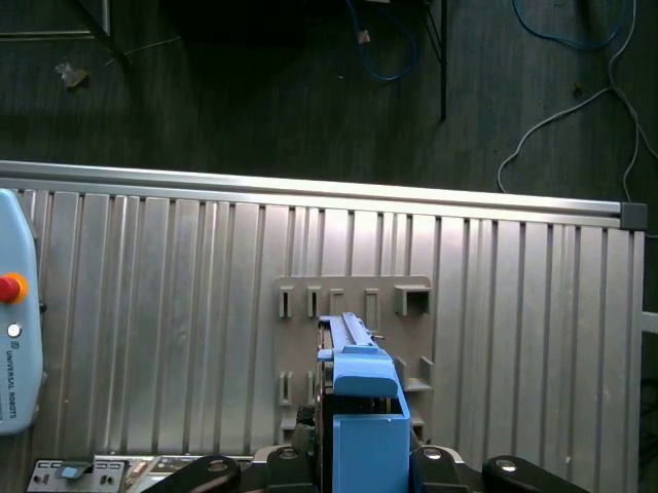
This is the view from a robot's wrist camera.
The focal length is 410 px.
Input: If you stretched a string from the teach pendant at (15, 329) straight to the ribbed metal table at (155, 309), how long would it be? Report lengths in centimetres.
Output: 15.5 cm.
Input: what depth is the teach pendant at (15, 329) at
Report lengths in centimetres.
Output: 47.7 cm.
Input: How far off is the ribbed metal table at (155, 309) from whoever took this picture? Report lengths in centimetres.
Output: 53.0 cm.
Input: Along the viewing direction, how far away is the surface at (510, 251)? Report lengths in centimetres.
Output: 55.8 cm.
